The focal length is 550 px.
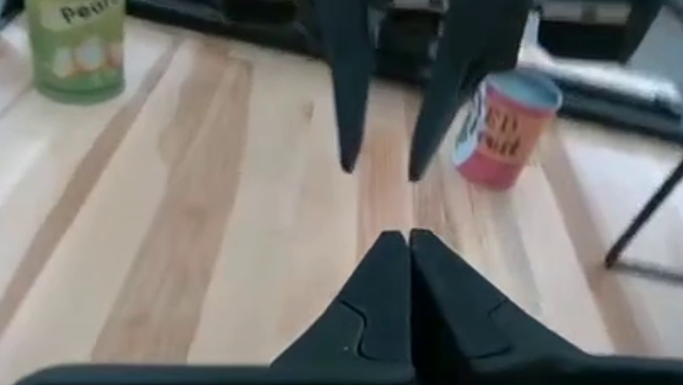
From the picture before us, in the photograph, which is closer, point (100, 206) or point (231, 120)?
point (100, 206)

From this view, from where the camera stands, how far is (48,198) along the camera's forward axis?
0.35m

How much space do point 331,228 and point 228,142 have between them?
0.371 ft

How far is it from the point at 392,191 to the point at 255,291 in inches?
5.85

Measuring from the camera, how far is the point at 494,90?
425 mm

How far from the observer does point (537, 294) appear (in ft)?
1.26

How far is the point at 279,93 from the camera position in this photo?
19.65 inches

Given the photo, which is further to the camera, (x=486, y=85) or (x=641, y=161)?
(x=641, y=161)

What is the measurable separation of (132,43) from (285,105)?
161 mm

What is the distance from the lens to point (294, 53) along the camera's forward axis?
562 millimetres

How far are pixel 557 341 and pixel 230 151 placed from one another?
378 millimetres

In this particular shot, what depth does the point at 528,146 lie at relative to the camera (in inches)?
17.36

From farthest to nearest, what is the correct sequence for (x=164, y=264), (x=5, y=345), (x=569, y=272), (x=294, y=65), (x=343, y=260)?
(x=294, y=65) → (x=569, y=272) → (x=343, y=260) → (x=164, y=264) → (x=5, y=345)

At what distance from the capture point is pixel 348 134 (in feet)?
0.68

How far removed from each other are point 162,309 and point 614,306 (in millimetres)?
309

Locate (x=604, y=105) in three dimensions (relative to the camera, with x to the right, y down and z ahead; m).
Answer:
(0.298, -0.099, 0.612)

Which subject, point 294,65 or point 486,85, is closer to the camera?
point 486,85

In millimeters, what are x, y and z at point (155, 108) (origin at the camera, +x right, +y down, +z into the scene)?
(-151, -68, 442)

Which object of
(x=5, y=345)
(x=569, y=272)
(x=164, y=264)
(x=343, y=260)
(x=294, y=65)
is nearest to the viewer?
(x=5, y=345)

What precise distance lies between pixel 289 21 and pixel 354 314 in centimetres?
22.8

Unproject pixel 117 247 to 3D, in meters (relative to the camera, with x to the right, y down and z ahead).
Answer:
(-0.135, 0.033, 0.331)

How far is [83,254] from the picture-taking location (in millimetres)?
322

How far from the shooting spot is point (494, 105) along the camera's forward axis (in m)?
0.43
